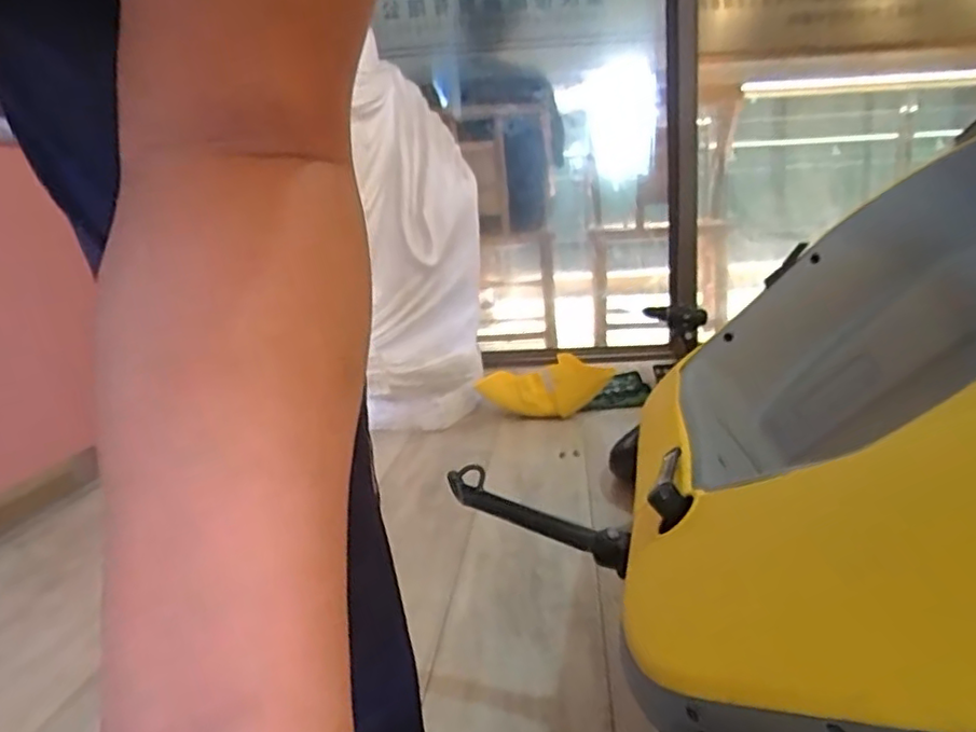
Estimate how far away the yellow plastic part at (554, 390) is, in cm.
173.6
